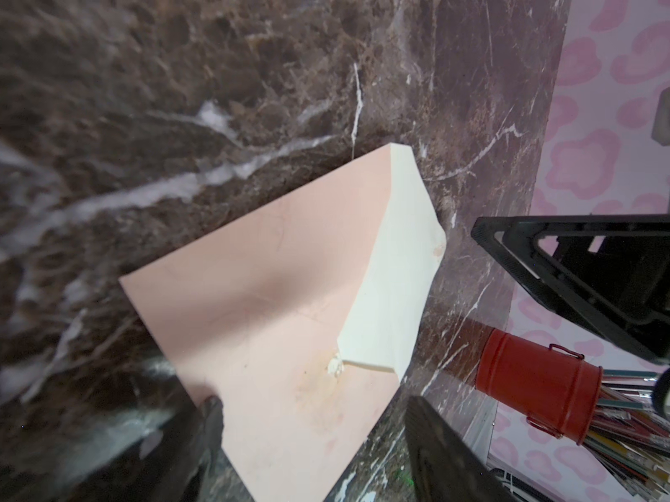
Operator: Let me know the depth of point (159, 157).
Robot: 67 mm
Operator: What's the depth of point (389, 99) in this frame?
Robot: 132 mm
Operator: depth of point (68, 85)
Robot: 52 mm
Operator: Taking depth into account, what's the distance between point (372, 317) and point (116, 141)?
Robot: 134 mm
Operator: Could you check if point (246, 67) is closer to the camera than 200 mm? True or false?
Robot: true
Operator: What's the camera depth reading for point (372, 317)?
Robot: 159 mm
